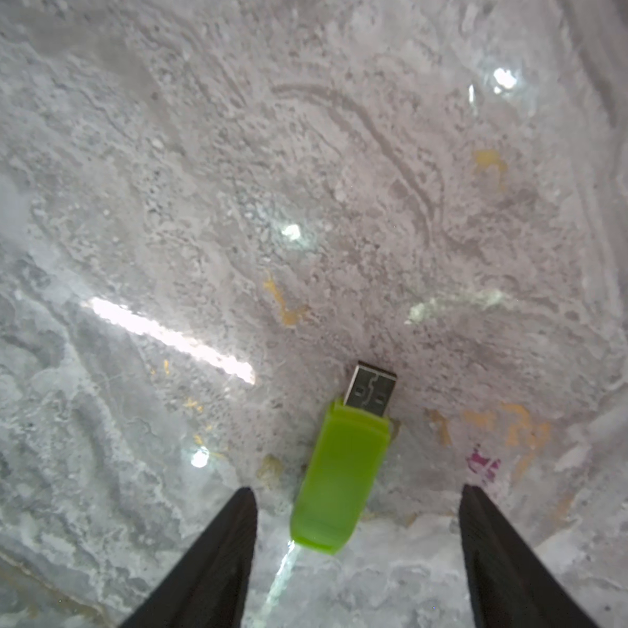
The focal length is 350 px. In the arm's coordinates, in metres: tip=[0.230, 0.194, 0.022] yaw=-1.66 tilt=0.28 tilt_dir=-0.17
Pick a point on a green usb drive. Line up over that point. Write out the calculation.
Green usb drive: pixel (342, 477)
Spot straight below the gripper: (356, 497)
Offset right in the image ≈ -0.005 m
Offset up in the image ≈ 0.007 m
Image right, in the arm's axes = (cos(yaw), sin(yaw)) = (cos(-1.66), sin(-1.66)) = (-0.089, -0.996)
Image up, in the arm's axes = (-sin(yaw), cos(yaw)) = (0.996, -0.089)
Move = offset right * image right + offset up * image up = -0.005 * (-0.089, -0.996) + 0.007 * (0.996, -0.089) = (0.007, 0.004) m
Goal = tip + move = (0.230, 0.194) + (0.007, 0.004) = (0.237, 0.198) m
Length of the move = sqrt(0.007^2 + 0.004^2) = 0.008 m
Lined up to begin with (within 0.02 m)? 0.008 < 0.02, so yes
